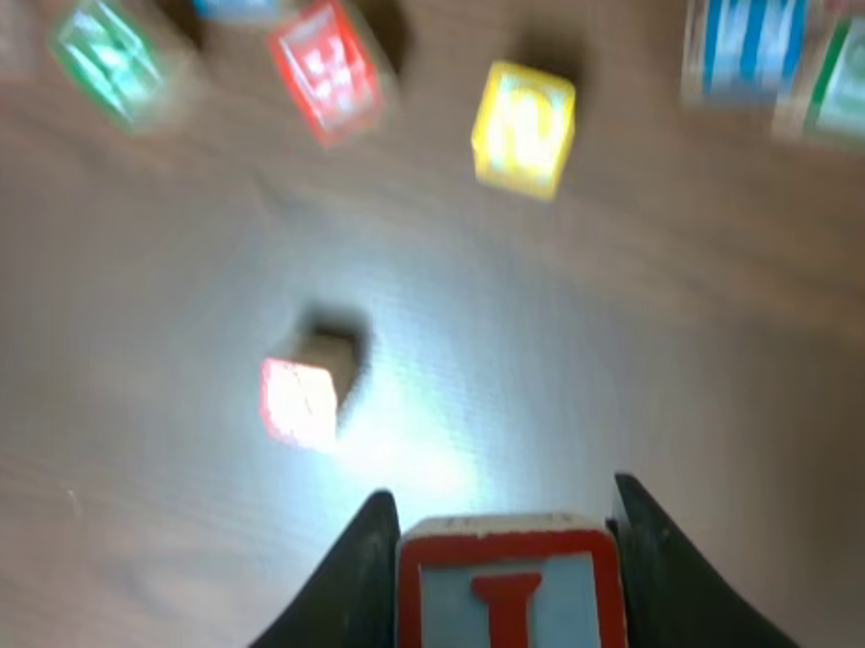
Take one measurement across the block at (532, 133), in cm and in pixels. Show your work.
Real span: about 3.3 cm
Opposite edges: (478, 117), (570, 144)
Apparent span = sqrt((570 - 478)^2 + (144 - 117)^2) = 96 px
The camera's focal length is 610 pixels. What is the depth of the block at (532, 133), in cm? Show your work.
Distance = focal length * real span / apparent span = 610 * 3.3 / 96 = 21.0 cm
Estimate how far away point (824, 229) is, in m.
0.240
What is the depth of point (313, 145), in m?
0.244
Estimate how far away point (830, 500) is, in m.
0.279
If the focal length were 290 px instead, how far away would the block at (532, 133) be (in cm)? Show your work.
Distance = focal length * real span / apparent span = 290 * 3.3 / 96 = 10.0 cm
